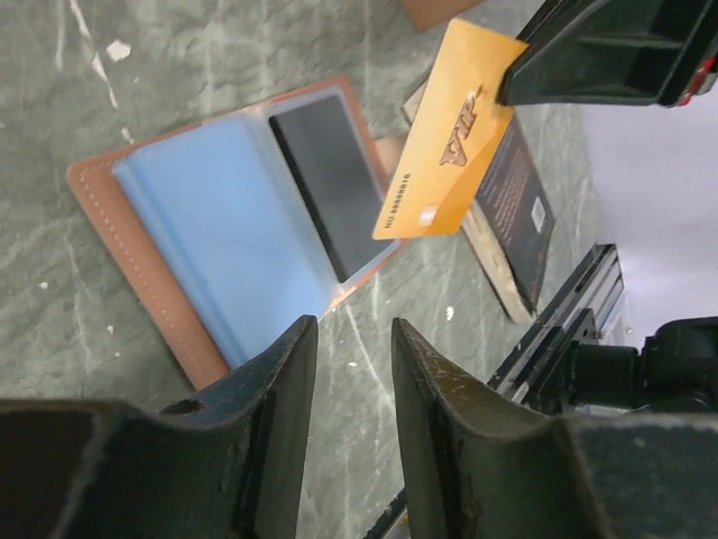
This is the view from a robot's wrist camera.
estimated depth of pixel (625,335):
67.7 cm.
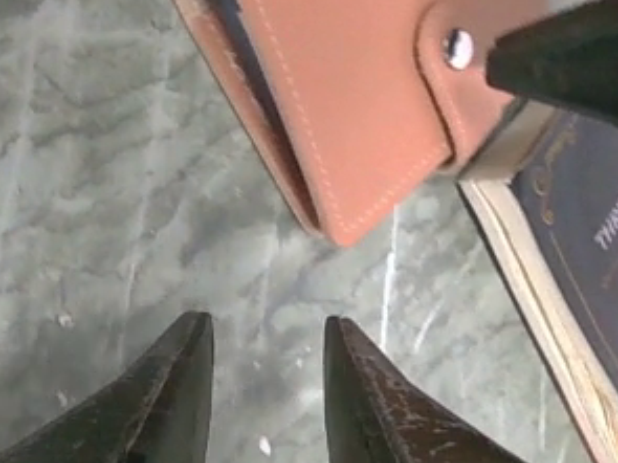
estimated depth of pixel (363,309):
21.1 cm.
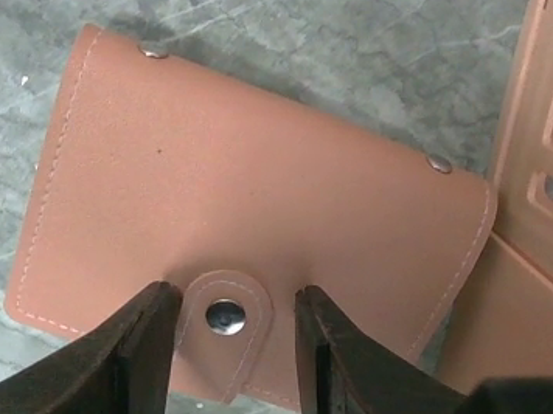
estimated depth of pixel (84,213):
14.2 cm.
